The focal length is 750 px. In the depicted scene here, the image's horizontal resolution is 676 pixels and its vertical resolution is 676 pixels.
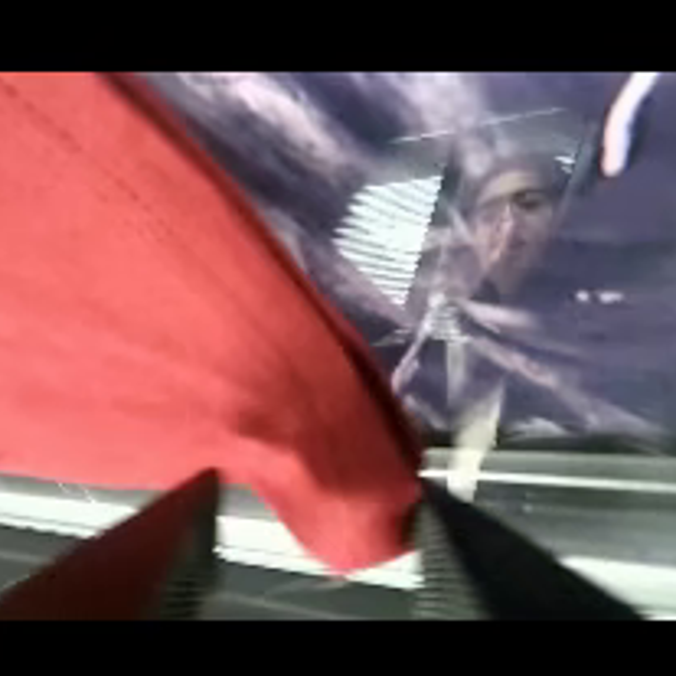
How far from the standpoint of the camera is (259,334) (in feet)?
0.485

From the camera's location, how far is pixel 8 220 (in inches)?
5.68

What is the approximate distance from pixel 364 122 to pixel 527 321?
4.9cm

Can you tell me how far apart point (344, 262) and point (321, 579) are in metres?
0.206

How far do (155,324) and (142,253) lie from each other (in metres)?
0.021

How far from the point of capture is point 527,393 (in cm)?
15.5

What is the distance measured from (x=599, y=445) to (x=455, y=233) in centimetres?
6.9

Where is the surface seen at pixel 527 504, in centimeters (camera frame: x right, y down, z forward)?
(4.9, 4.4, 19.6)

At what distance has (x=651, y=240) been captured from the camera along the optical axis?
0.376 ft

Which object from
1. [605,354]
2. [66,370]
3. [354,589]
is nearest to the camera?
[605,354]

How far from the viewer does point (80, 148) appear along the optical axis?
0.124m

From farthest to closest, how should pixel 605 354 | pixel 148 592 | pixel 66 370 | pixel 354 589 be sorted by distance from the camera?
1. pixel 354 589
2. pixel 66 370
3. pixel 605 354
4. pixel 148 592

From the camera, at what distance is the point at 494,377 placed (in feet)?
0.501

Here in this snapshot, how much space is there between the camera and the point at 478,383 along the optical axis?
15.6 cm

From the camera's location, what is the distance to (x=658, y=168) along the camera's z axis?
0.104 meters

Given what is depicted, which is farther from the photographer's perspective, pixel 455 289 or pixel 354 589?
pixel 354 589

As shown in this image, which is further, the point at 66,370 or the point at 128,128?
the point at 66,370

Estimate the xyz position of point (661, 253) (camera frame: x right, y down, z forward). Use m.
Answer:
(0.048, -0.013, 0.116)

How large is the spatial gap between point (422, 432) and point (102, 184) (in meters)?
0.093

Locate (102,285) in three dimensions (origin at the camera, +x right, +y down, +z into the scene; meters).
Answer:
(-0.048, -0.011, 0.152)

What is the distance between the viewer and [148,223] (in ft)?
0.438
